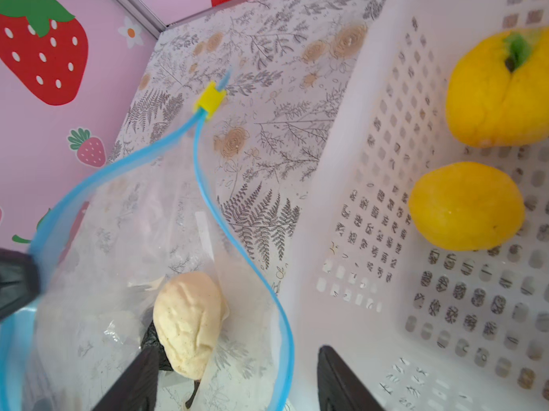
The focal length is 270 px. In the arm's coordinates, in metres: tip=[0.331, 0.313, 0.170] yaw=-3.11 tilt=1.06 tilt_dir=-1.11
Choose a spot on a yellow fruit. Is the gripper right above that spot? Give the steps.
Yellow fruit: pixel (509, 107)
Going straight down, the gripper lands at: (300, 358)
Offset right in the image ≈ 0.120 m
Offset up in the image ≈ 0.116 m
Image right, in the arm's axes = (cos(yaw), sin(yaw)) = (cos(-3.11), sin(-3.11)) = (-1.000, -0.032)
Image up, in the arm's axes = (-sin(yaw), cos(yaw)) = (0.032, -1.000)
Move = offset right × image right + offset up × image up = 0.120 × (-1.000, -0.032) + 0.116 × (0.032, -1.000) = (-0.116, -0.120) m
Goal = tip + move = (0.331, 0.313) + (-0.116, -0.120) = (0.215, 0.193) m
Distance to move = √((-0.116)² + (-0.120)²) = 0.167 m
Lined up (within 0.02 m)? 0.167 ≥ 0.02, so no
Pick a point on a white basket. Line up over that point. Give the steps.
White basket: pixel (479, 340)
Going straight down, the gripper lands at: (300, 358)
Offset right in the image ≈ 0.075 m
Offset up in the image ≈ 0.007 m
Image right, in the arm's axes = (cos(yaw), sin(yaw)) = (cos(-3.11), sin(-3.11)) = (-1.000, -0.032)
Image up, in the arm's axes = (-sin(yaw), cos(yaw)) = (0.032, -1.000)
Move = offset right × image right + offset up × image up = 0.075 × (-1.000, -0.032) + 0.007 × (0.032, -1.000) = (-0.075, -0.009) m
Goal = tip + move = (0.331, 0.313) + (-0.075, -0.009) = (0.256, 0.304) m
Distance to move = √((-0.075)² + (-0.009)²) = 0.076 m
Lined up to begin with (within 0.02 m)? 0.076 ≥ 0.02, so no
